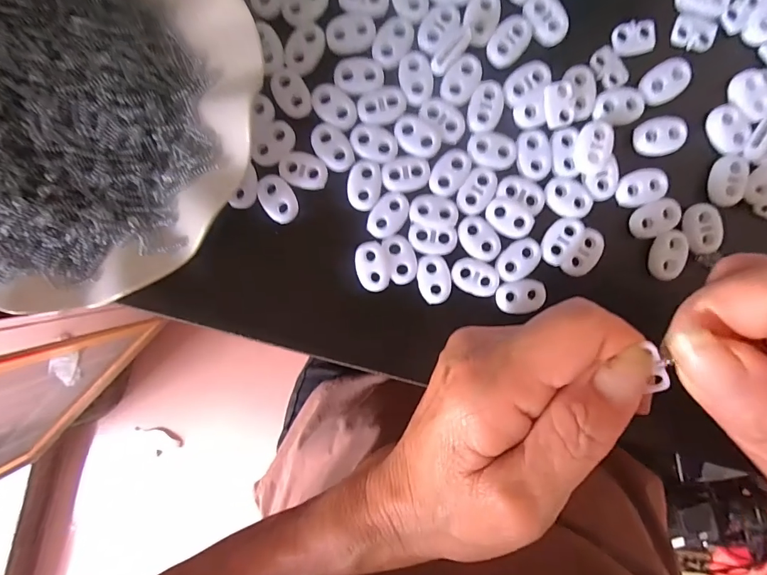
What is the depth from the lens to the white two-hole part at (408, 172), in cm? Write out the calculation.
Edges: (381, 174), (430, 174)
Physical span parallel to the image plane: about 2.2 cm
Span in pixels = 430 - 381 = 49 px
Focal length: about 430 px
Distance = focal length * physical span / span in pixels = 430 * 2.2 / 49 = 19.3 cm
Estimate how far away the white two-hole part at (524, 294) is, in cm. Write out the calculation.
Edges: (495, 296), (546, 296)
Physical span parallel to the image plane: about 2.4 cm
Span in pixels = 546 - 495 = 51 px
Distance = focal length * physical span / span in pixels = 430 * 2.4 / 51 = 20.2 cm
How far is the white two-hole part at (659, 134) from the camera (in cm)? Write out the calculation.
Edges: (632, 136), (687, 136)
Physical span parallel to the image plane: about 2.5 cm
Span in pixels = 687 - 632 = 55 px
Distance = focal length * physical span / span in pixels = 430 * 2.5 / 55 = 19.5 cm
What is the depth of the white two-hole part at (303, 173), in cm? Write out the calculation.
Edges: (278, 170), (327, 170)
Physical span parallel to the image plane: about 2.3 cm
Span in pixels = 327 - 278 = 49 px
Distance = focal length * physical span / span in pixels = 430 * 2.3 / 49 = 20.2 cm
